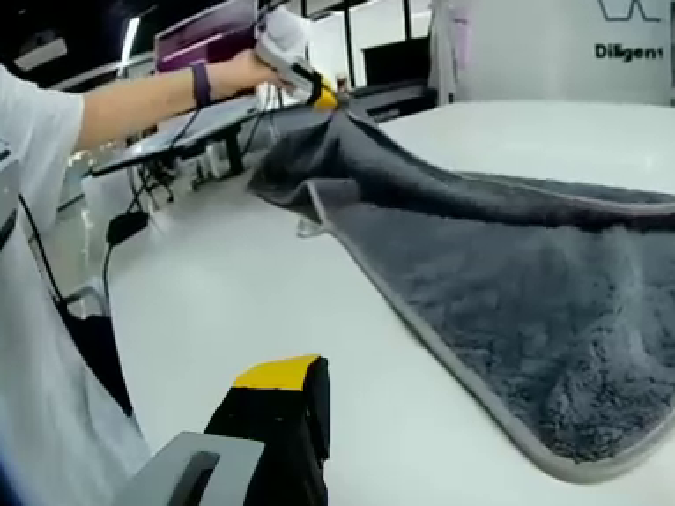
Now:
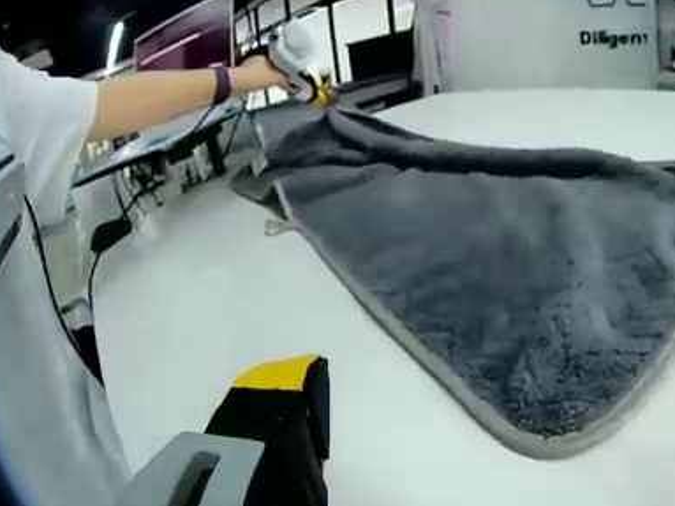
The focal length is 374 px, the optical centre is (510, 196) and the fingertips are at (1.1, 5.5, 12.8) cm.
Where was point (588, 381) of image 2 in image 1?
[622, 407]
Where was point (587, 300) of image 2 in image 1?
[626, 325]
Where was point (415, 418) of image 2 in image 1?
[447, 433]
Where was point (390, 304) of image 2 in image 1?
[428, 316]
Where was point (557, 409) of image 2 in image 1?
[592, 435]
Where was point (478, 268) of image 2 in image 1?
[516, 282]
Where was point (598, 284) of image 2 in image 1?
[636, 309]
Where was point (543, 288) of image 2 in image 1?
[583, 310]
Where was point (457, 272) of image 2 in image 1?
[496, 287]
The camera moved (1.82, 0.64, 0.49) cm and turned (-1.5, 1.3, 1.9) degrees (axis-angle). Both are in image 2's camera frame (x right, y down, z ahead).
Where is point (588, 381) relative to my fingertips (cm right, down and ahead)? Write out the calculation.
In image 1: (622, 407)
Lens distortion: too large to triangulate
Depth ≈ 14.9 cm
Right of the camera ≈ 3.4 cm
Down from the camera ≈ 8.2 cm
Offset = (right, down, depth) - fingertips = (3.4, 8.2, 14.9) - (1.1, 5.5, 12.8) = (2.3, 2.7, 2.1) cm
Between the fingers? no
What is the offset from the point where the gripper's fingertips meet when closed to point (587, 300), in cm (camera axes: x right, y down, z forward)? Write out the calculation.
In image 1: (626, 325)
Lens distortion: too large to triangulate
Depth ≈ 20.0 cm
Right of the camera ≈ 4.3 cm
Down from the camera ≈ 5.8 cm
Offset = (right, down, depth) - fingertips = (4.3, 5.8, 20.0) - (1.1, 5.5, 12.8) = (3.2, 0.3, 7.2) cm
Between the fingers? no
